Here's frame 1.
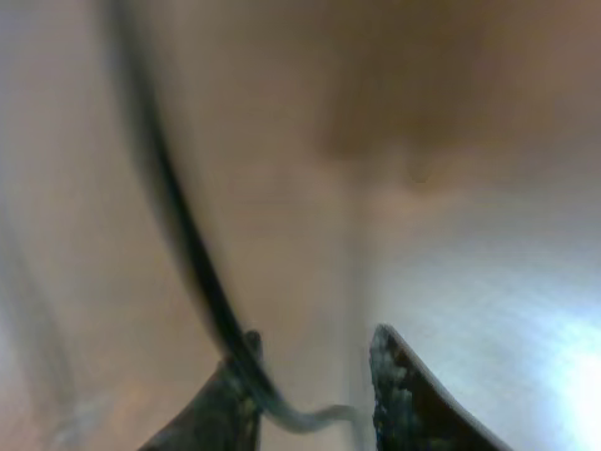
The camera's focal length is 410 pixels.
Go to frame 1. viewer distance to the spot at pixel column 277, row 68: 0.139m
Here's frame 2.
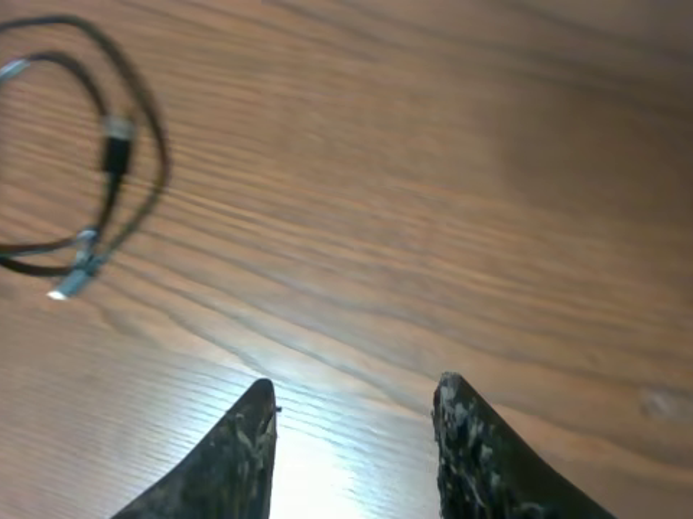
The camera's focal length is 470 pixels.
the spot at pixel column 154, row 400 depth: 0.282m
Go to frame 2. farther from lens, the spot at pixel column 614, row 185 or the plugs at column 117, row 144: the plugs at column 117, row 144
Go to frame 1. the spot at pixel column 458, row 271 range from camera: 0.130m
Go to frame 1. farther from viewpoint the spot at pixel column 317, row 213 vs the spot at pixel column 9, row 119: the spot at pixel column 9, row 119
